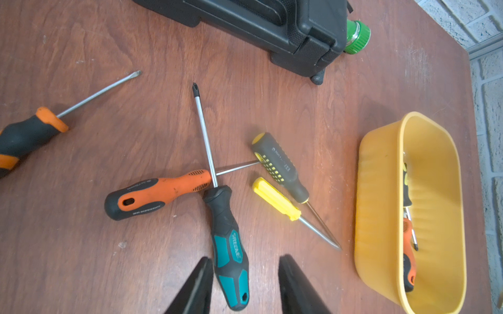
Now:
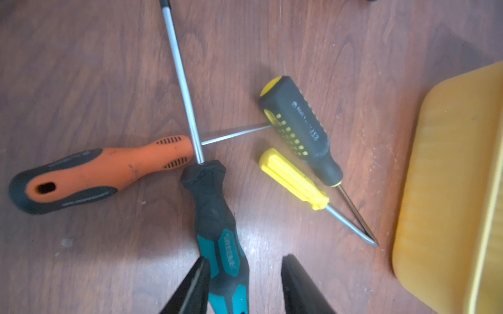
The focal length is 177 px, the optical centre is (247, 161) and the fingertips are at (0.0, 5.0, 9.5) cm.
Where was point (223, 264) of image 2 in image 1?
[232, 254]
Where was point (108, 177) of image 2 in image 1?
[162, 195]
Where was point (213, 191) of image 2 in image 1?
[225, 205]
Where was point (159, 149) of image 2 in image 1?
[191, 178]
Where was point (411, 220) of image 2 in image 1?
[363, 228]
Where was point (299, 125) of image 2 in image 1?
[277, 162]
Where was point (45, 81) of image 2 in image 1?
[121, 138]
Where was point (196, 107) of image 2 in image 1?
[212, 151]
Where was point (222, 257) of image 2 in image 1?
[231, 249]
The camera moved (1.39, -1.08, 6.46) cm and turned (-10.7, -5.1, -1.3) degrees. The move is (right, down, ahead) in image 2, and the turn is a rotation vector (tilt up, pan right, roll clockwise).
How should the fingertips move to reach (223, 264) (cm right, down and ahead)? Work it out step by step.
In image 1: (232, 254)
Lens distortion: small
With the camera's turn undone = (232, 254) rotated by (10.7, 5.1, 1.3) degrees = (247, 215)
Shift in y = 215 - 264 = -49 px
Pixels from centre = 215 - 161 = 54 px
Depth = (focal length × move down - pixels from centre × move ahead) / shift = (177 × (-1.08) - 54 × 6.46) / (-49) = (-191.16 - 348.84) / (-49) = -540 / (-49) = 11.0 cm
Right of the camera ≈ -1.5 cm
Down from the camera ≈ 6.0 cm
Offset = (right, down, depth) - fingertips = (-1.5, 6.0, 11.0) - (0.0, 5.0, 9.5) = (-1.5, 1.0, 1.5) cm
Is that point where the fingertips would close? maybe
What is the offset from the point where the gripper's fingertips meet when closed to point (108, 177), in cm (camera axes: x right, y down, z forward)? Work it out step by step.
In image 1: (162, 195)
Lens distortion: small
With the camera's turn undone = (162, 195) rotated by (10.7, 5.1, 1.3) degrees = (182, 159)
Shift in x = 182 - 108 = 74 px
Pixels from centre = 182 - 247 = -65 px
Depth = (focal length × move right - pixels from centre × move ahead) / shift = (177 × 1.39 - (-65) × 6.46) / 74 = (246.03 - (-419.9)) / 74 = 665.93 / 74 = 9.0 cm
Right of the camera = (x - centre x) × depth / focal length = (108 - 247) × 9.0 / 177 = -7.1 cm
Down from the camera = (y - centre y) × depth / focal length = (177 - 161) × 9.0 / 177 = 0.8 cm
Offset = (right, down, depth) - fingertips = (-7.1, 0.8, 9.0) - (0.0, 5.0, 9.5) = (-7.1, -4.2, -0.5) cm
Is that point where the fingertips would close? no
